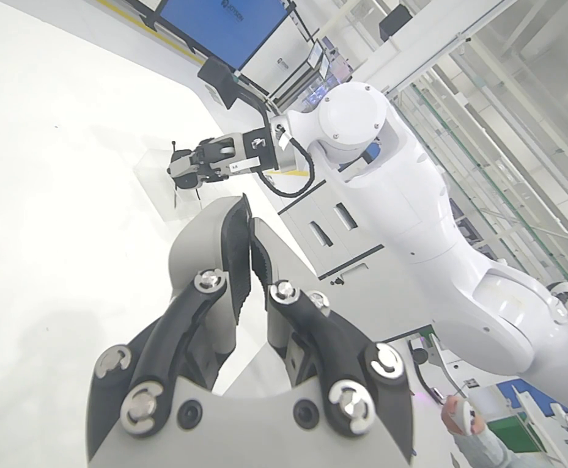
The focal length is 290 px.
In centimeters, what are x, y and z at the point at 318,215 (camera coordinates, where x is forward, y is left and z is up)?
(114.4, -13.6, 7.5)

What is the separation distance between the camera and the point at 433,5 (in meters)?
2.996

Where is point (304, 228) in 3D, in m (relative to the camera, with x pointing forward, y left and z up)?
(1.179, -0.084, 0.023)

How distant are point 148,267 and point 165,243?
0.154 ft

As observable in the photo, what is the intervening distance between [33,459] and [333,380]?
8.54 inches

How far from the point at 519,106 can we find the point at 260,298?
513.7 cm

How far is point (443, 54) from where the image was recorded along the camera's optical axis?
3.225m

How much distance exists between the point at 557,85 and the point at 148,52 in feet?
15.027

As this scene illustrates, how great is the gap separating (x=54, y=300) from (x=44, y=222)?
0.250 feet

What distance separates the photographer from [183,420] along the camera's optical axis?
0.061 meters

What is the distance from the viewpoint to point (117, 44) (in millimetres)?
1563

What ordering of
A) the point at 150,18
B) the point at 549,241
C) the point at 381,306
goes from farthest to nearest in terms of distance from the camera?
the point at 549,241 → the point at 150,18 → the point at 381,306

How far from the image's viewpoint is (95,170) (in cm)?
30.5

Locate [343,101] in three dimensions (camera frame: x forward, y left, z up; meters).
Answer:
(0.311, -0.066, 0.149)

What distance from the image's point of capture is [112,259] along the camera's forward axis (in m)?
0.267

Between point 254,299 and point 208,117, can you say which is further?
point 208,117

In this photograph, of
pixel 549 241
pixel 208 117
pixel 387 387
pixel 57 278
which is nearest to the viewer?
pixel 387 387

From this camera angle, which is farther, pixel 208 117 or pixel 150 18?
pixel 150 18

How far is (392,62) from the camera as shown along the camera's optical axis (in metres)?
3.425

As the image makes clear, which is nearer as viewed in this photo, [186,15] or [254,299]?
[254,299]

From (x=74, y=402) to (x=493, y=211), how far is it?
5330 millimetres

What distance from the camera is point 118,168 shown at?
0.334 m

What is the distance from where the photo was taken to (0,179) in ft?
0.703
